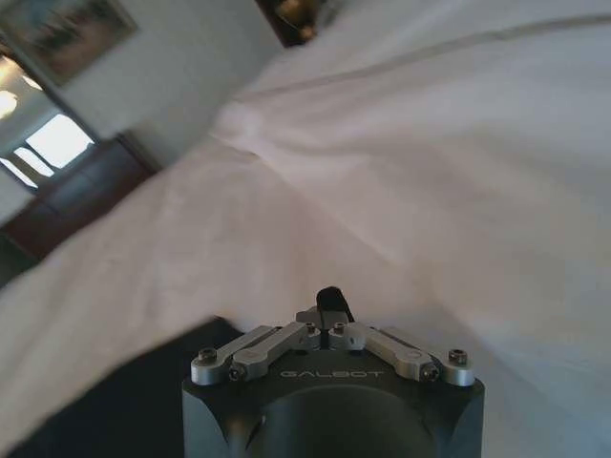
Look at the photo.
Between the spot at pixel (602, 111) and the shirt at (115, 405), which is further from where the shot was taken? the shirt at (115, 405)
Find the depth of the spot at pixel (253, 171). 72.8cm
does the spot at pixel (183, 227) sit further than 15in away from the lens yes
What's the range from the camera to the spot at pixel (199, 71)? 321.4cm
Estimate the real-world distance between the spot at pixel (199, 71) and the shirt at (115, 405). 335.8cm
